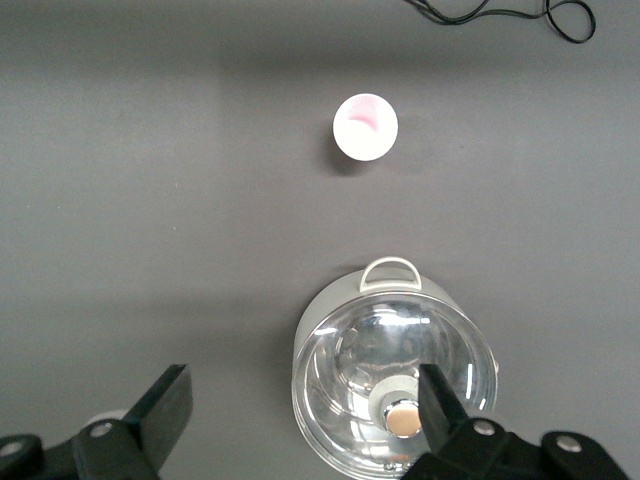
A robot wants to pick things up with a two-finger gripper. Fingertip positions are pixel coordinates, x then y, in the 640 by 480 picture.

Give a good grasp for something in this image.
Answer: [[337, 106], [390, 153]]

